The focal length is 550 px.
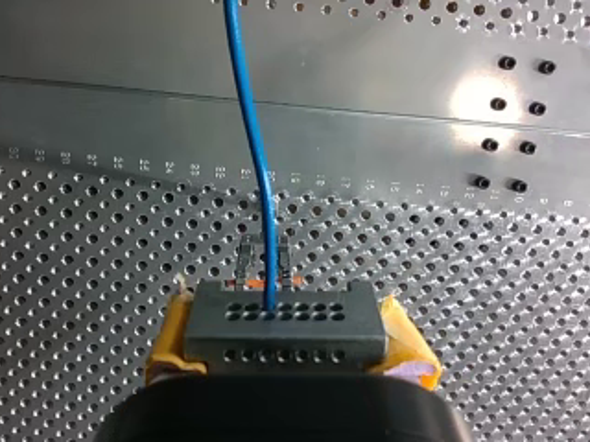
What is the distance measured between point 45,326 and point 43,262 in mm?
60

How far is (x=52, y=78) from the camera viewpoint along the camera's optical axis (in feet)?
1.35

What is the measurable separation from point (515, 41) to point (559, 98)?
5.6cm

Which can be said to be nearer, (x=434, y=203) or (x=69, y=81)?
(x=69, y=81)

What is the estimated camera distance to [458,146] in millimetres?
439

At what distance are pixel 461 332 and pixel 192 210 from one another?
0.25 m

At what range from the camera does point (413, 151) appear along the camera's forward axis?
439 millimetres

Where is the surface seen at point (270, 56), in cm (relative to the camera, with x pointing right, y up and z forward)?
(-1.9, 12.2, 41.5)

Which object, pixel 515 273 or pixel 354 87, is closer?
pixel 354 87

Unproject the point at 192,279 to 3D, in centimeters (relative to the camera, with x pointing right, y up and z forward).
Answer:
(-8.6, -4.9, 46.2)

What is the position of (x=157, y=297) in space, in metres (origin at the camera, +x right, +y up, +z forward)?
(-0.116, -0.065, 0.464)

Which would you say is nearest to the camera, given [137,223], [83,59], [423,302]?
[83,59]

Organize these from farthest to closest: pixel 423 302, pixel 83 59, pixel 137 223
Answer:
pixel 423 302 → pixel 137 223 → pixel 83 59

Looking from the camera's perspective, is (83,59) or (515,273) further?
(515,273)

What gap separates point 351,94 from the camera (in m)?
0.42

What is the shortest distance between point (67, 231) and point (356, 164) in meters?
0.24

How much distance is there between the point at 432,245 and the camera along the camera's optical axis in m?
0.47

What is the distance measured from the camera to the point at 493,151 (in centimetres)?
43.9

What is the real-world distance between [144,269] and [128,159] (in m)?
0.09

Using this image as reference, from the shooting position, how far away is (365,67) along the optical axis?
42.0cm

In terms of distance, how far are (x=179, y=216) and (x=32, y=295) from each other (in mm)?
144

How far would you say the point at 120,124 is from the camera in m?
0.42

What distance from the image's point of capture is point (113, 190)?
43.9 cm
